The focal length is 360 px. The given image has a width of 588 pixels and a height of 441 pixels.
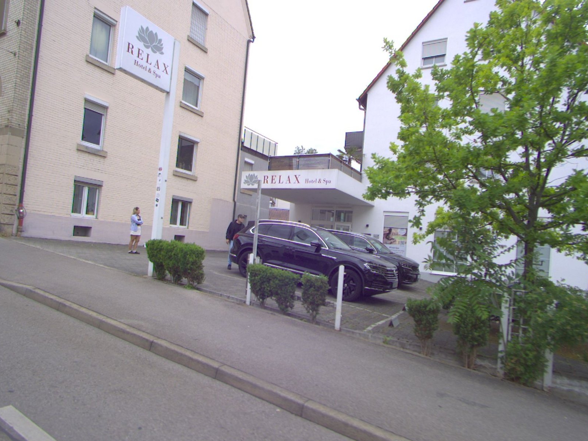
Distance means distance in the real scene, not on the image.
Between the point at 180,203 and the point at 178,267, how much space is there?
11367 mm

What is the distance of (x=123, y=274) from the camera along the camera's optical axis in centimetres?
790

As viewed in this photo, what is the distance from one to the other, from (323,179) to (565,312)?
11234 millimetres

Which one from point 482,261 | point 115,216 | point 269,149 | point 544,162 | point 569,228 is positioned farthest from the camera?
point 269,149

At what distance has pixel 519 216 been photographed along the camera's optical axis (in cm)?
683

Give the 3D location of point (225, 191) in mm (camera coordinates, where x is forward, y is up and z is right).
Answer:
(20641, 1591, -3905)

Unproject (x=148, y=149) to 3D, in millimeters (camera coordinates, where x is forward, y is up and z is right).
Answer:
(16113, 2998, -6456)

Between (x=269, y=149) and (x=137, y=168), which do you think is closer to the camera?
(x=137, y=168)

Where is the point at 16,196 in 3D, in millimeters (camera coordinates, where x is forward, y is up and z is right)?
(11819, 736, -9034)

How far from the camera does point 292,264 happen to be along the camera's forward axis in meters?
9.48

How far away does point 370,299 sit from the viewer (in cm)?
963

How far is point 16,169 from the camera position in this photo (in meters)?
11.8

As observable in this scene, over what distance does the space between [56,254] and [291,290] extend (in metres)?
7.20

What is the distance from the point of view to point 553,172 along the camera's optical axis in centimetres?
605

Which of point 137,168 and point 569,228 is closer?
point 569,228

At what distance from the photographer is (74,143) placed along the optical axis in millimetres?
13383

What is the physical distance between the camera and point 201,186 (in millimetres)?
19075

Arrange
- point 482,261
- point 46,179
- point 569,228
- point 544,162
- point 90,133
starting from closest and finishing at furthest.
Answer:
point 482,261 → point 569,228 → point 544,162 → point 46,179 → point 90,133

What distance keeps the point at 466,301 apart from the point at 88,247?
12.2m

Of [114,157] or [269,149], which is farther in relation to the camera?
[269,149]

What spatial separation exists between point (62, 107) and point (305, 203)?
1203 cm

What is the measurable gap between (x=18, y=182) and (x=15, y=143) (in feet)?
3.98

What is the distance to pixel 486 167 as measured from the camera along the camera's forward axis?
20.7 ft
